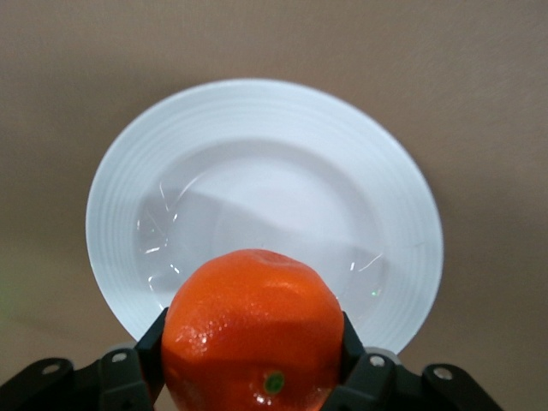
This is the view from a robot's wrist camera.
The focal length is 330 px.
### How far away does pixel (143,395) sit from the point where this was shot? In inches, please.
3.4in

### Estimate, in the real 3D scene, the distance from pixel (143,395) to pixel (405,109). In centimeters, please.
18.4cm

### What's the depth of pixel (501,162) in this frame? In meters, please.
0.193m

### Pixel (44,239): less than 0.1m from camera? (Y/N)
N

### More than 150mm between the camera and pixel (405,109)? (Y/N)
Y

